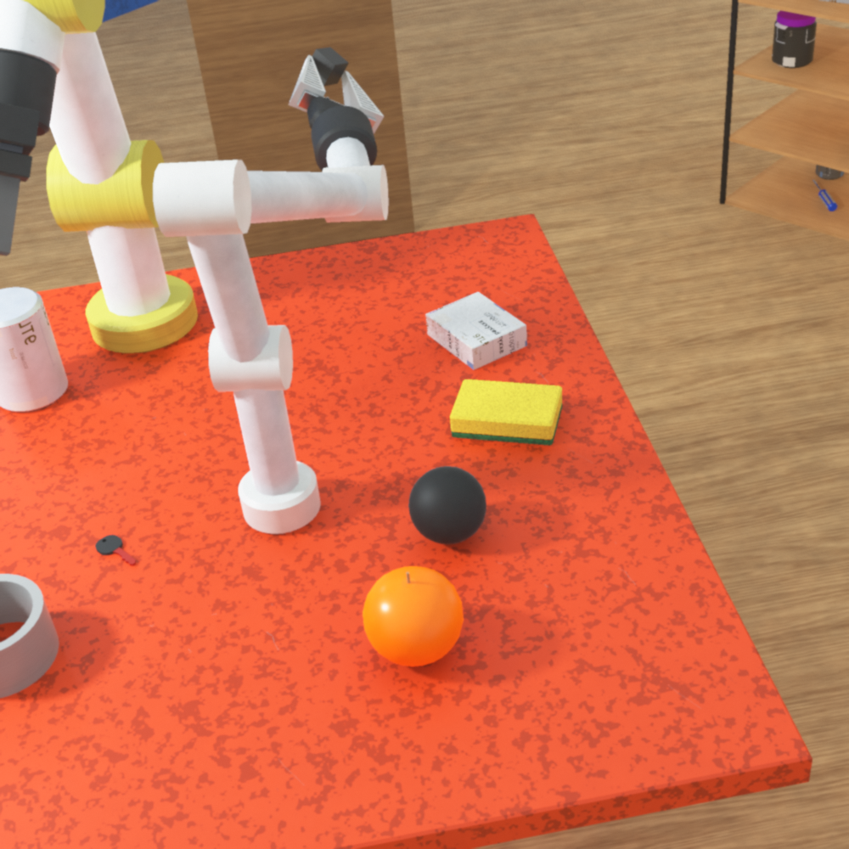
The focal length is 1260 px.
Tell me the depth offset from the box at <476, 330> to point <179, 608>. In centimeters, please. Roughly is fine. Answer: -25
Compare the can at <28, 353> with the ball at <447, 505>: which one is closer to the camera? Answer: ball
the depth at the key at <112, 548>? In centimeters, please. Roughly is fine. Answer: 112
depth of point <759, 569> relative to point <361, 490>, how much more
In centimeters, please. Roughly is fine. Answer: 73
